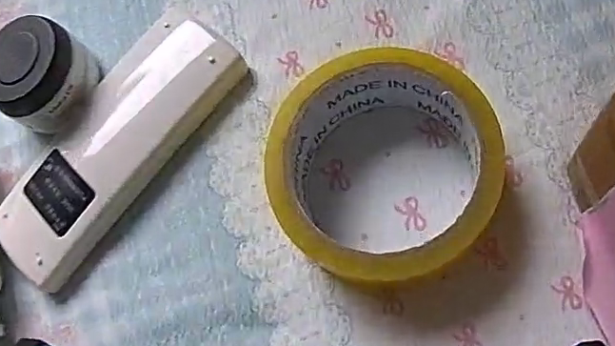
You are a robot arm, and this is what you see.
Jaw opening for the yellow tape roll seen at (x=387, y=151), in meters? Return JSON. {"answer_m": 0.093}
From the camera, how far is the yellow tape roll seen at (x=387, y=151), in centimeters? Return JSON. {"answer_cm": 26.5}
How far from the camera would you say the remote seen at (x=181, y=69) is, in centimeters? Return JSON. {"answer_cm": 27.7}
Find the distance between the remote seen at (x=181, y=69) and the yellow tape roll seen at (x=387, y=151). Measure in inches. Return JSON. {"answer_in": 4.2}
